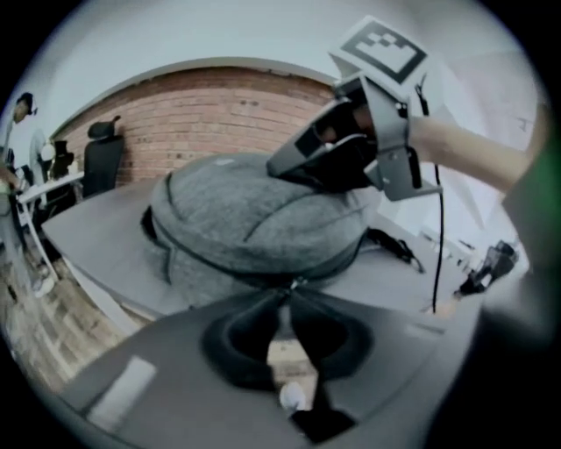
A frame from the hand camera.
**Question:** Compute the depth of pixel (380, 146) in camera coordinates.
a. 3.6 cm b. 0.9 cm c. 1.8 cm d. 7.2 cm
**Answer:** d

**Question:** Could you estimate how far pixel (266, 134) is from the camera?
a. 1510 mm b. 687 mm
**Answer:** b

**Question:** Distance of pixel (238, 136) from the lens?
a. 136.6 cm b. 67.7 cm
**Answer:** b

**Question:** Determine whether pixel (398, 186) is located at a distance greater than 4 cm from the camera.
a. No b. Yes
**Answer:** b

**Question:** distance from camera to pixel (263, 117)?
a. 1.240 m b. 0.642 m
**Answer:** b

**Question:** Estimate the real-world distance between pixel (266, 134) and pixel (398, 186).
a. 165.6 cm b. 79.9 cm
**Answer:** b

